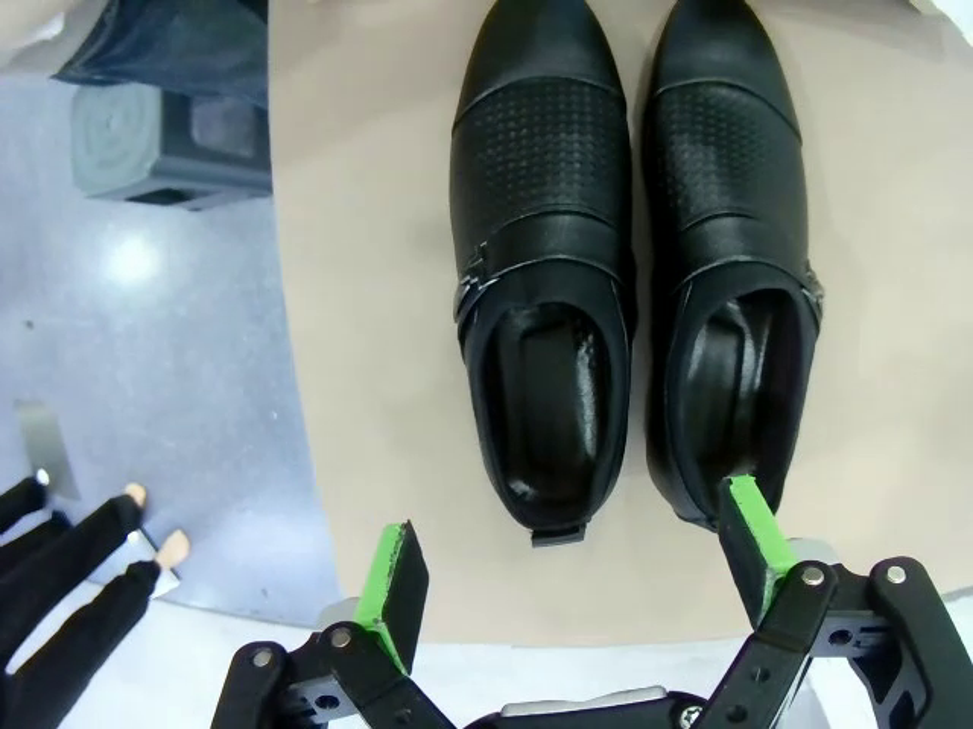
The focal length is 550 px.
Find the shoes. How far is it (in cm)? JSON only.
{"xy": [548, 230], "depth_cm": 20.6}
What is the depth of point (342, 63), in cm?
27.4
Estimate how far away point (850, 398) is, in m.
0.298
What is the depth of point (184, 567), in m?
1.604
